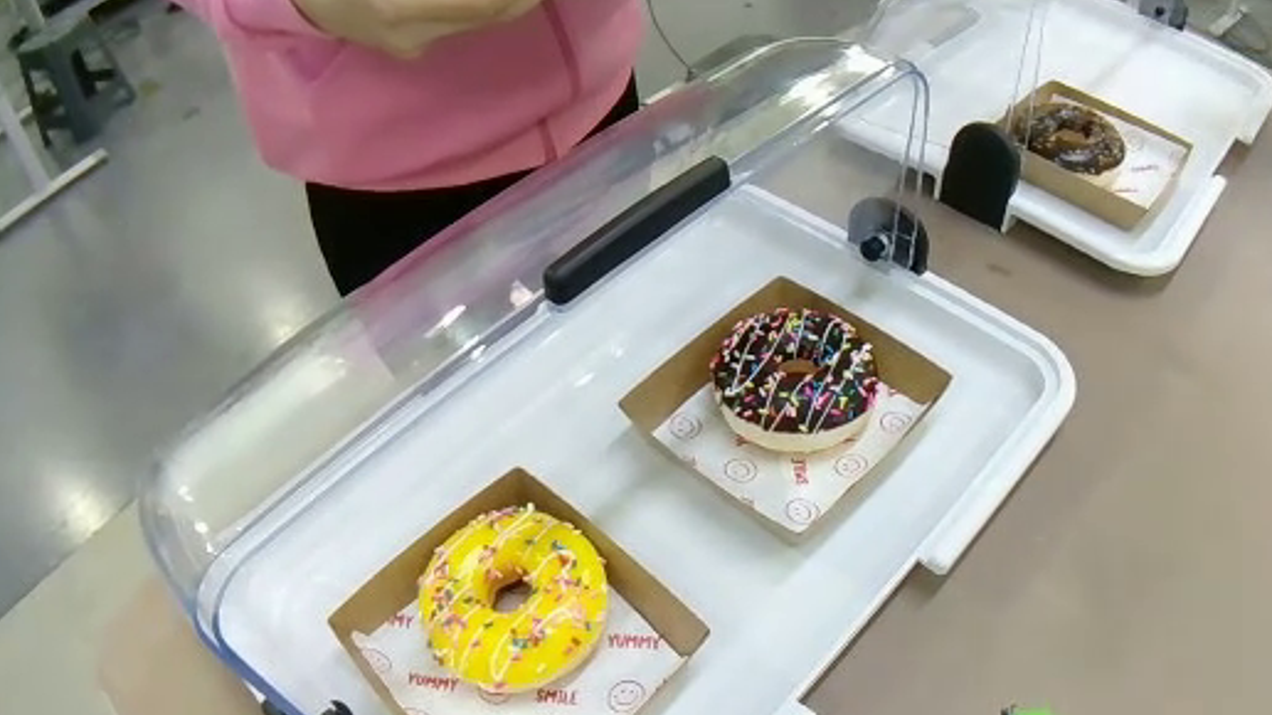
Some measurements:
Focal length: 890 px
If the picture were rotated 270 degrees clockwise, would the sprinkled donut located at (792, 373) appear above or below the yellow donut located at (536, 644)? Answer: Above.
Does moving the yellow donut located at (536, 644) a short way to the left in the image take it farther from the sprinkled donut located at (792, 373)? Answer: Yes.
